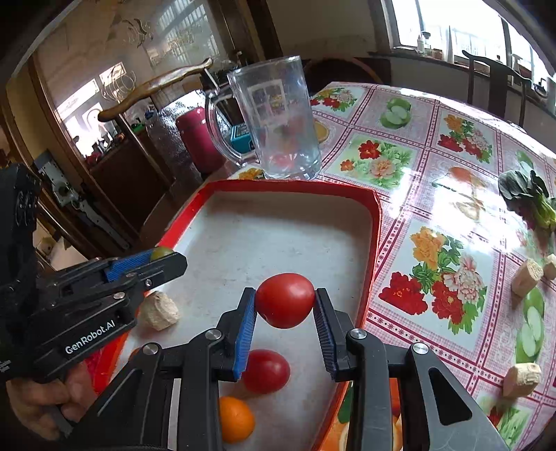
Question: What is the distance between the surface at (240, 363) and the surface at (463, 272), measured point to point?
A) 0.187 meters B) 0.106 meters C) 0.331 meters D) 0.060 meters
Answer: A

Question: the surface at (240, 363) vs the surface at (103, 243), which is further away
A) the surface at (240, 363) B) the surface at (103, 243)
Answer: B

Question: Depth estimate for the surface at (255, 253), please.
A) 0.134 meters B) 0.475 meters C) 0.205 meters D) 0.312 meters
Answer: C

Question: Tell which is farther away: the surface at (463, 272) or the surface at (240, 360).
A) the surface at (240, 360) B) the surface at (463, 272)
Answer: B

